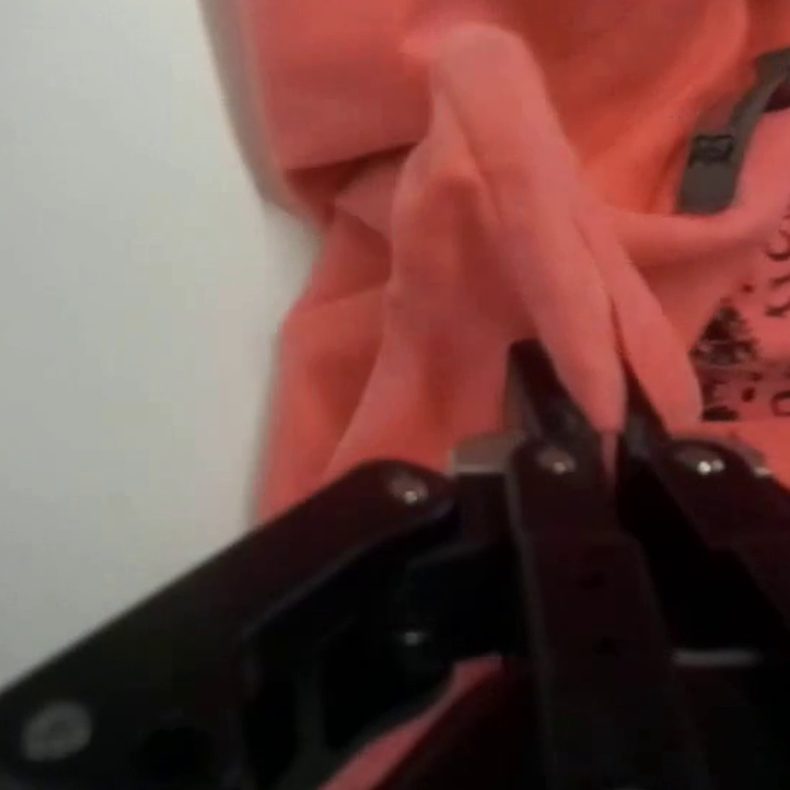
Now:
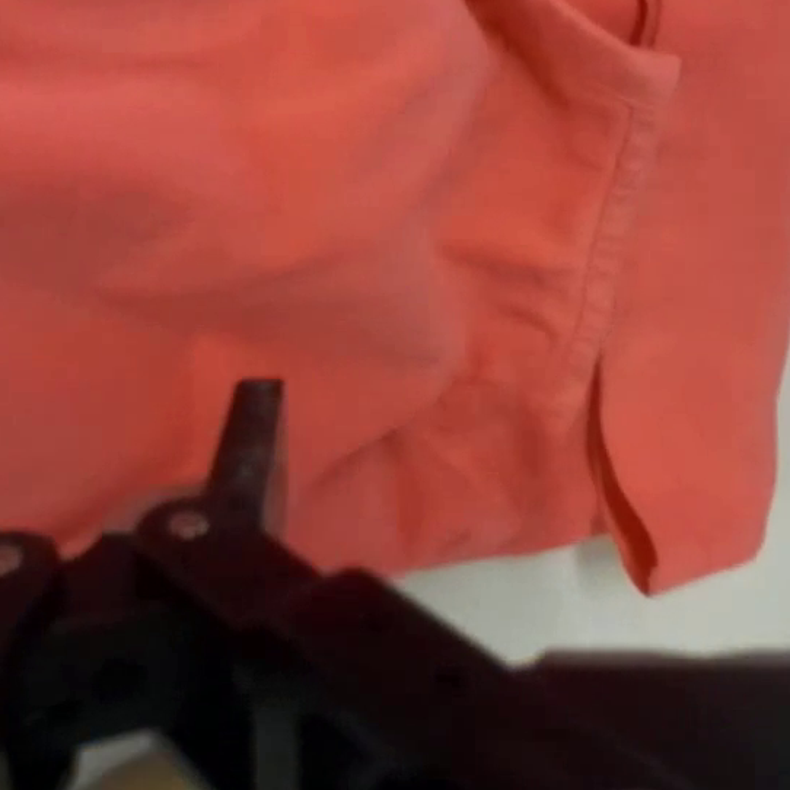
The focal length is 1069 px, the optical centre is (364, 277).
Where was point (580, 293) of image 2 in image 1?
out of view
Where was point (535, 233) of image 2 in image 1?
out of view
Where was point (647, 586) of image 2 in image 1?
out of view
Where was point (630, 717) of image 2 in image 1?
on the gripper
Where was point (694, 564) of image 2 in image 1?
out of view
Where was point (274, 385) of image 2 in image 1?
on the gripper
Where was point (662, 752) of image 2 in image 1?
on the gripper
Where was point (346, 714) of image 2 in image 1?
on the gripper
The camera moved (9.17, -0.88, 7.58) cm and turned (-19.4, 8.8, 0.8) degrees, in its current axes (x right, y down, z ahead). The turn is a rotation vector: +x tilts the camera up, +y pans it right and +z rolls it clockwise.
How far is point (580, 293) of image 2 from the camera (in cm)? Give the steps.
Same point in image 1: out of view, so can't triangulate
Estimated depth ≈ 25.3 cm
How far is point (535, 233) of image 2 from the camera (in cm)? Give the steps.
Same point in image 1: out of view, so can't triangulate
Estimated depth ≈ 24.5 cm
